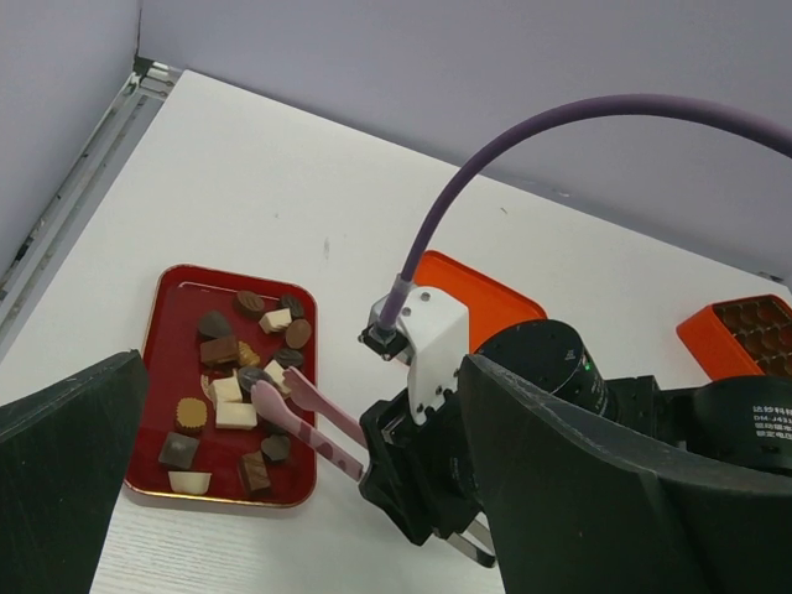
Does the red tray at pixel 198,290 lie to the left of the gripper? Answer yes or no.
yes
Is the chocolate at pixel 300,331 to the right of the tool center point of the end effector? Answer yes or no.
no
